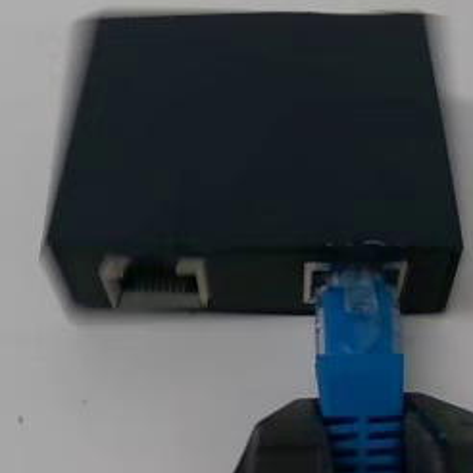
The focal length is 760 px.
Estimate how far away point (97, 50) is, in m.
0.109
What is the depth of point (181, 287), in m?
0.101
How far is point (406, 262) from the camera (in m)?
0.097
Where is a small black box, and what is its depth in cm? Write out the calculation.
Position in the image: (250, 152)
Opposite edges: (62, 163), (448, 163)
Size in the image = 448 - 62 = 386 px
Real size ≈ 5.1 cm
Depth = focal length · real size / size in the image = 760 · 5.1 / 386 = 10.0 cm
